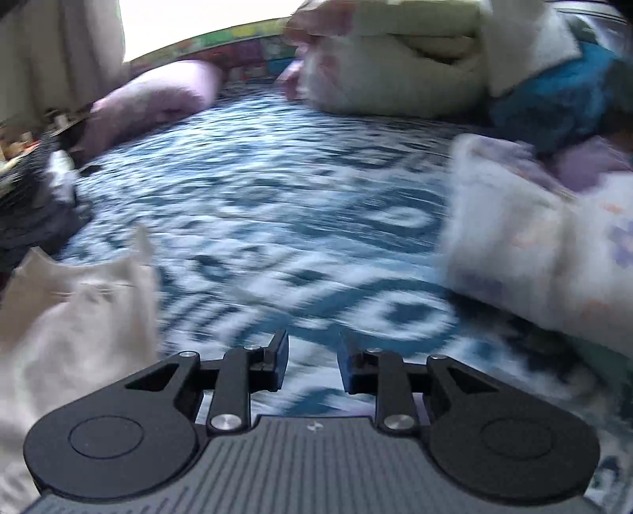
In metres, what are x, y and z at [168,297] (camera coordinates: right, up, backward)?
(-0.152, -0.032, -0.281)

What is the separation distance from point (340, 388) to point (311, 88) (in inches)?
33.20

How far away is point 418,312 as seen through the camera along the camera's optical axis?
23.7cm

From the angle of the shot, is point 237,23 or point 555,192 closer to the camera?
point 555,192

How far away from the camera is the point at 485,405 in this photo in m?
0.056

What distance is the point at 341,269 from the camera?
0.935ft

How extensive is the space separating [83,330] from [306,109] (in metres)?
0.860

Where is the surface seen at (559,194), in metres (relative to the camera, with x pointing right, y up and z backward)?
(0.210, 0.062, -0.180)

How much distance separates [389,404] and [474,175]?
0.242 metres

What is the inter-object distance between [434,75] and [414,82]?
55 mm

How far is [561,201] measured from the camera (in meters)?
0.174

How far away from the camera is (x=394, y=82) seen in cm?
58.6

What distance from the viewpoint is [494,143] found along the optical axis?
9.25 inches

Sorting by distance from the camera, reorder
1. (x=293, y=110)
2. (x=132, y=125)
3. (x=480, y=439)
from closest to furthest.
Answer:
1. (x=480, y=439)
2. (x=293, y=110)
3. (x=132, y=125)

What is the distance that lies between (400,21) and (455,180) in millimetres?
522

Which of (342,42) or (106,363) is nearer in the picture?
(106,363)

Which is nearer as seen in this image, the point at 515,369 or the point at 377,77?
the point at 515,369

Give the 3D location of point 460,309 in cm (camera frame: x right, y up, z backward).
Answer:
(12.7, -3.6, -23.1)

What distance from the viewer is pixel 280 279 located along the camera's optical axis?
28.4 cm

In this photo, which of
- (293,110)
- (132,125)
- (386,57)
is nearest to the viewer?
(386,57)

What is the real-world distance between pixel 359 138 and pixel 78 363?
60.4cm

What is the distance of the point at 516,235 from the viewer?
0.188 m

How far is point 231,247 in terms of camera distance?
33.3 cm
